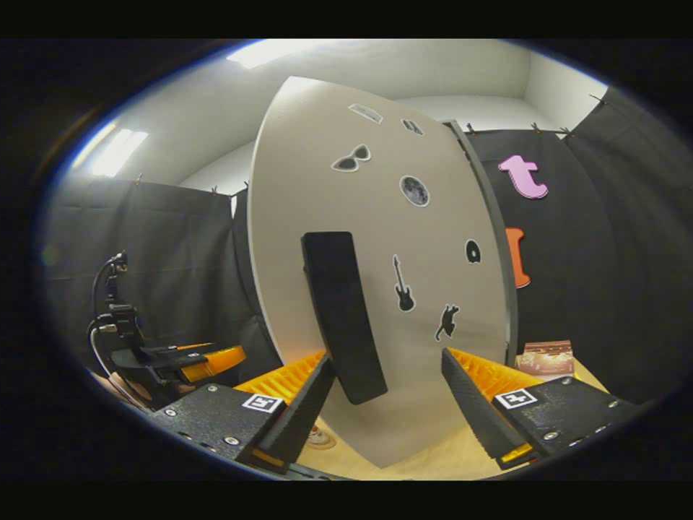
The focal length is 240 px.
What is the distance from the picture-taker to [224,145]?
2002 millimetres

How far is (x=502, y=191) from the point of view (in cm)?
86.0

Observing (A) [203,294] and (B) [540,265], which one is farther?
(A) [203,294]

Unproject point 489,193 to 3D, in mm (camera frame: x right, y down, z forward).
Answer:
(244, -135, 332)

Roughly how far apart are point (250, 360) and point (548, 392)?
132.2 centimetres

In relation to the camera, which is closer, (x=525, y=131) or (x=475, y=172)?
(x=475, y=172)

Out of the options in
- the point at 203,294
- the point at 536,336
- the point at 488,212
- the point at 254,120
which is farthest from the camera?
the point at 254,120

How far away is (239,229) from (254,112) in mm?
1516

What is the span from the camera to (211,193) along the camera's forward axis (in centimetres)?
113.7

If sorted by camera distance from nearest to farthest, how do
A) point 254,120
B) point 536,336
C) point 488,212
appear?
1. point 488,212
2. point 536,336
3. point 254,120

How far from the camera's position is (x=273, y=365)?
1.118 meters

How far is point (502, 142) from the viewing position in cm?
85.8

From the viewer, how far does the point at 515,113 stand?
1211mm

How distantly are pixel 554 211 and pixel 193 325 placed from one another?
199.9 cm

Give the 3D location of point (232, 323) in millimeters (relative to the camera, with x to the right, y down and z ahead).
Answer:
(-618, 370, 1074)

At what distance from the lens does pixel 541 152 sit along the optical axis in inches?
29.20

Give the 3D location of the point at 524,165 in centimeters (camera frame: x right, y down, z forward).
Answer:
(85.2, -55.1, 79.9)

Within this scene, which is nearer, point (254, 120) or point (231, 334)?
point (231, 334)

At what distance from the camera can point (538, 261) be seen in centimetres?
76.1

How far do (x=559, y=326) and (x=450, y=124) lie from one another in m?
1.063

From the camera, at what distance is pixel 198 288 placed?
1.064m

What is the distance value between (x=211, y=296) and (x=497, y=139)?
1784 millimetres

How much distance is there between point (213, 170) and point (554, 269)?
10.345ft
